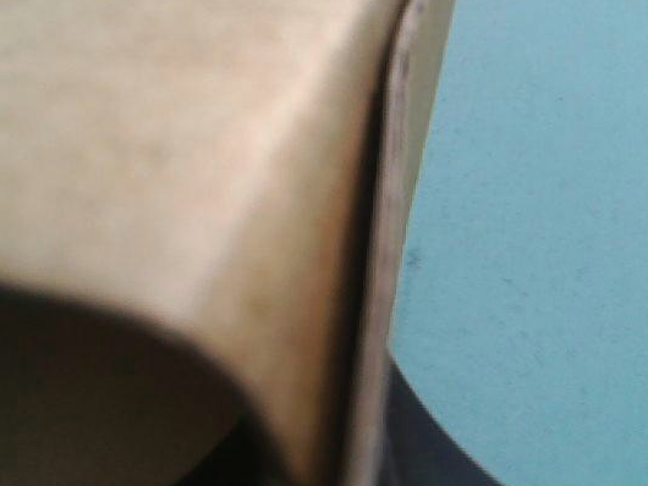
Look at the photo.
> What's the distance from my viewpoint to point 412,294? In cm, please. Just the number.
25.0
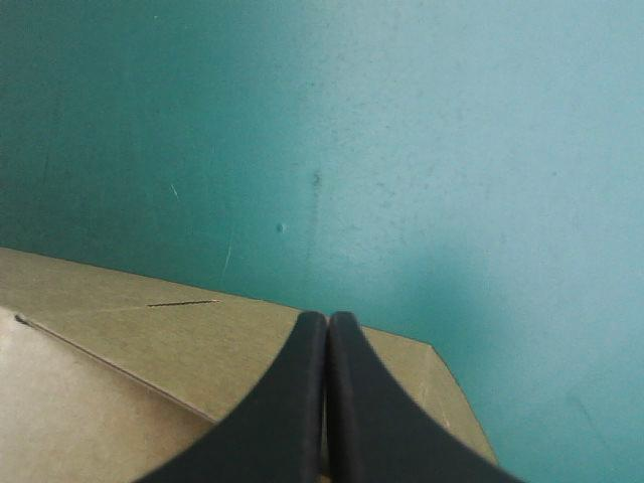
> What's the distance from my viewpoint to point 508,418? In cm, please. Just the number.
26.9
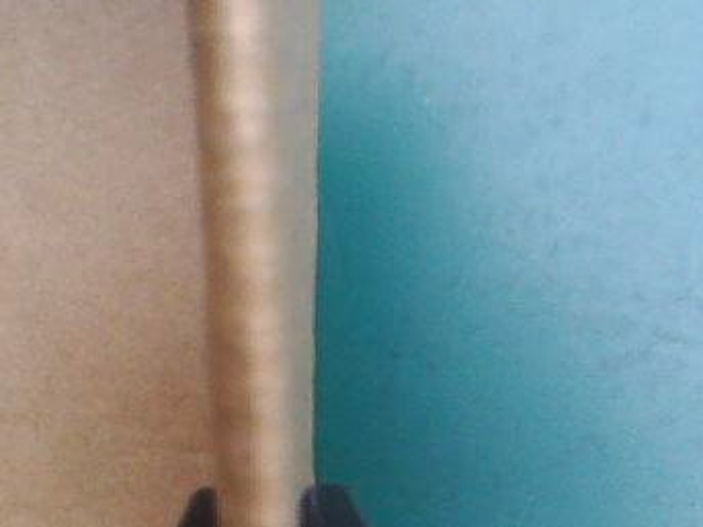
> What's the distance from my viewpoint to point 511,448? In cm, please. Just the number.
26.4
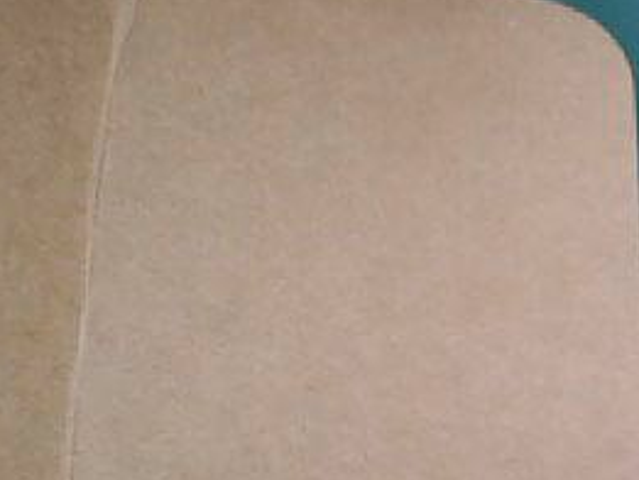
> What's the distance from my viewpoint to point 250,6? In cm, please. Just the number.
25.7
